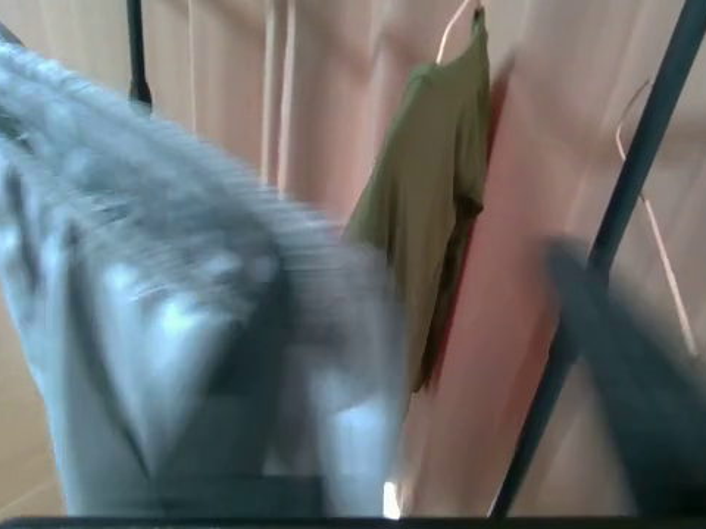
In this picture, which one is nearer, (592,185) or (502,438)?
(592,185)

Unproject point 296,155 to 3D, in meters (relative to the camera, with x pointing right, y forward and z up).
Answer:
(-0.084, 0.727, 0.164)

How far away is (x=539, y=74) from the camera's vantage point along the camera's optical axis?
0.528 m

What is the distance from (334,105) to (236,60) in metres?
0.174

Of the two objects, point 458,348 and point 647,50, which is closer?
point 647,50

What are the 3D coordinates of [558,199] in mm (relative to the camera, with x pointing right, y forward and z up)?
(255, 574, 81)

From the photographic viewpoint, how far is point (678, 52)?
294 millimetres

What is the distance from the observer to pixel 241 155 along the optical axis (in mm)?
821

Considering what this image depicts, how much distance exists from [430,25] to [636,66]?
24.0 centimetres

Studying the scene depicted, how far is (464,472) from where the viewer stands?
0.866 meters

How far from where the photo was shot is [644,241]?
0.542m

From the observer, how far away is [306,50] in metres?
0.657

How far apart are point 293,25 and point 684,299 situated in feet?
1.990

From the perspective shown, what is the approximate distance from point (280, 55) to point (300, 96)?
0.060 metres

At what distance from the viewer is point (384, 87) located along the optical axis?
0.641 m

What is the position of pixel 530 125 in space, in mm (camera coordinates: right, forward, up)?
(214, 559, 168)

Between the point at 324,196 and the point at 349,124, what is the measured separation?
0.121 m

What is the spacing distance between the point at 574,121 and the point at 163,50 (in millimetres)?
619

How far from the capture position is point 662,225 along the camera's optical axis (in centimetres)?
52.6

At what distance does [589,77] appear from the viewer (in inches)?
19.73

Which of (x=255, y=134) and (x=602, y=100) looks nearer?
(x=602, y=100)
